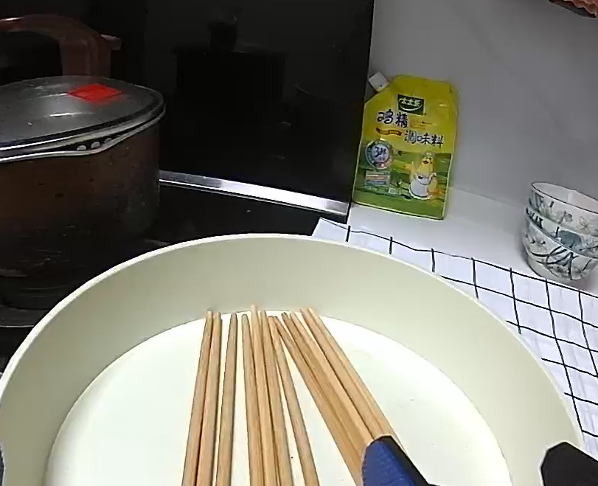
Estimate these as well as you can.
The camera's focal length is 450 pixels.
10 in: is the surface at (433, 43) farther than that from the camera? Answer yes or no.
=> yes
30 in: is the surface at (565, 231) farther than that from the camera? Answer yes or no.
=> no
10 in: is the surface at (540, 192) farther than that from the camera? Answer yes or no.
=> yes
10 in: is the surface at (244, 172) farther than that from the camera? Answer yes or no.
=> yes
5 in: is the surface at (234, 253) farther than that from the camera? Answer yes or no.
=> yes
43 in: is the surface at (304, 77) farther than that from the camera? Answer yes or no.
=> no
